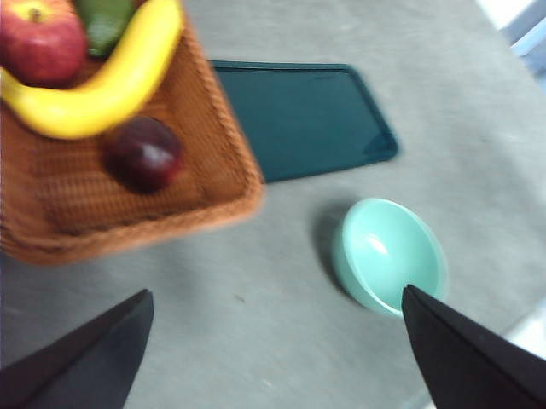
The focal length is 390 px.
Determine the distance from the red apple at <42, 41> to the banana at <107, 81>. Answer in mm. Just about 53 mm.
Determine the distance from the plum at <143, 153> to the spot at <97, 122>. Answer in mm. Just about 53 mm.
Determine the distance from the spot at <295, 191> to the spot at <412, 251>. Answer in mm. Just about 147 mm.
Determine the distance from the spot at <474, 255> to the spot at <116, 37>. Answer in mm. Just about 499 mm.
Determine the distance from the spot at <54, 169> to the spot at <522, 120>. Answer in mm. Just about 827 mm.
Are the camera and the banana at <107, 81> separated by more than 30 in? no
